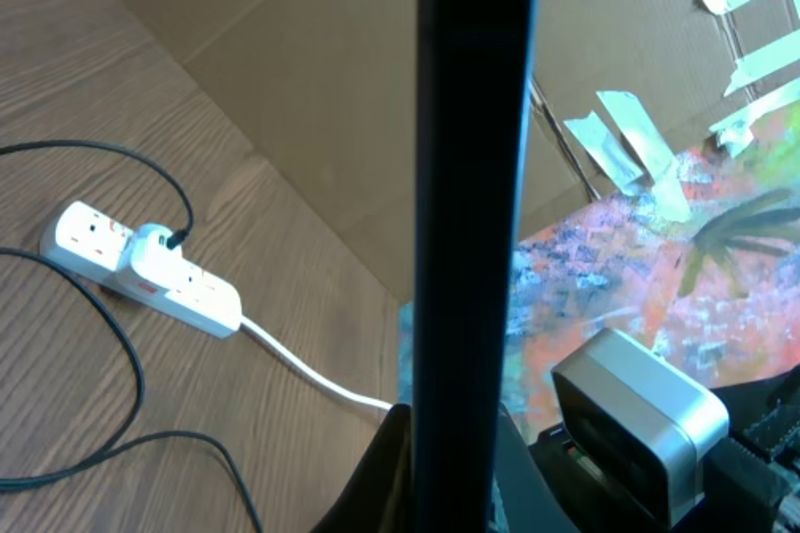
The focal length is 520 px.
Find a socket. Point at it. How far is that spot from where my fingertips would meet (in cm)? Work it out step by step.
Where the fingertips would meet: pixel (424, 430), depth ≈ 9.5 cm
Socket: pixel (121, 256), depth ≈ 47.7 cm
Forward = object depth - fingertip depth = 47.7 - 9.5 = 38.2 cm
Right of the fingertips ≈ -28.5 cm
Down from the fingertips ≈ -2.5 cm
Distance = sqrt(forward^2 + right^2 + down^2) = sqrt(38.2^2 + (-28.5)^2 + (-2.5)^2) = 47.7 cm
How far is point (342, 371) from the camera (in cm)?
76.5
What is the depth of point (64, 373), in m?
0.412
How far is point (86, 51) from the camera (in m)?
0.630
